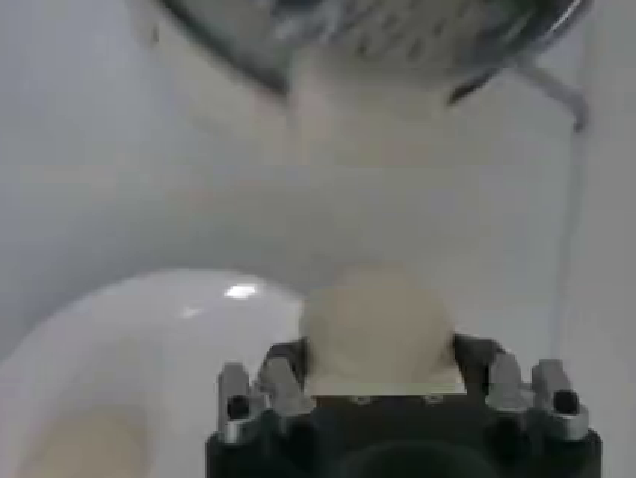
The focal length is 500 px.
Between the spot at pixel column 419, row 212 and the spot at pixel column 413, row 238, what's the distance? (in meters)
About 0.025m

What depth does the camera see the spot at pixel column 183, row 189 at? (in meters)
About 0.410m

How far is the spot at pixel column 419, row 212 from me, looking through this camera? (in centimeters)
About 46.0cm

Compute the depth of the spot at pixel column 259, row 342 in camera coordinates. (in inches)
About 15.9in

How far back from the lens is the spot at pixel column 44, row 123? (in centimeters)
About 38.7cm

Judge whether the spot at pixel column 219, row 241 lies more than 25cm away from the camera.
Yes

